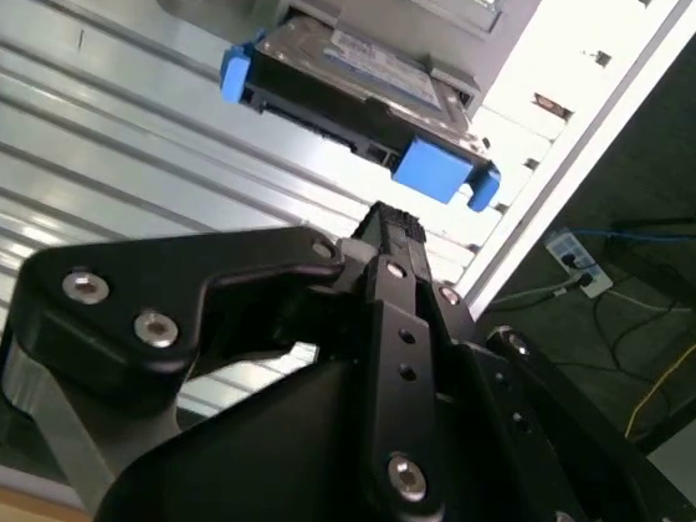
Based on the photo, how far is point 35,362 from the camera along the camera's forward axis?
7.2cm

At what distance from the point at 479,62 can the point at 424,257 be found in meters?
0.215

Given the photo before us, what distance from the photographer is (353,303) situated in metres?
0.113

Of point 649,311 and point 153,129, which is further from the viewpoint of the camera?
point 649,311

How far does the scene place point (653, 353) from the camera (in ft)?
4.842

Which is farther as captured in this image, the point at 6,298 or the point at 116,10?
the point at 6,298

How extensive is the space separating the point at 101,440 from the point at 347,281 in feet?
0.209

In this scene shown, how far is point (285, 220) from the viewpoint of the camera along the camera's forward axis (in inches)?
15.45

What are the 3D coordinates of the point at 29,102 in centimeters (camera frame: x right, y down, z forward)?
(-22.7, -11.3, 35.2)

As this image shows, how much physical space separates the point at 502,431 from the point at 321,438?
1.22 inches

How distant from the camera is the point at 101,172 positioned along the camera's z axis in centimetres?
37.8

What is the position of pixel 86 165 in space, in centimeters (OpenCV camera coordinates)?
(-19.9, -7.2, 37.6)

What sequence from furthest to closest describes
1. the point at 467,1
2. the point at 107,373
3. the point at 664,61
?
the point at 664,61
the point at 467,1
the point at 107,373

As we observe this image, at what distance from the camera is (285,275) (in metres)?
0.104

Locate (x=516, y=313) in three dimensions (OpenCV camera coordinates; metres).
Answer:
(0.495, 0.155, 1.435)

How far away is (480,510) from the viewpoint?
0.074 m

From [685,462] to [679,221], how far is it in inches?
33.71

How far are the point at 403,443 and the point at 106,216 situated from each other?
39.0 centimetres

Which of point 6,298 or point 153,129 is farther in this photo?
point 6,298

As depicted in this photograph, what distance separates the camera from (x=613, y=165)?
1179 millimetres

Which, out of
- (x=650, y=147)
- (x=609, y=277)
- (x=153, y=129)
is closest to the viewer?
(x=153, y=129)

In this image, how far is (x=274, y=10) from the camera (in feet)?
1.002

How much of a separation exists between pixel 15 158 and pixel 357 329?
0.384 metres
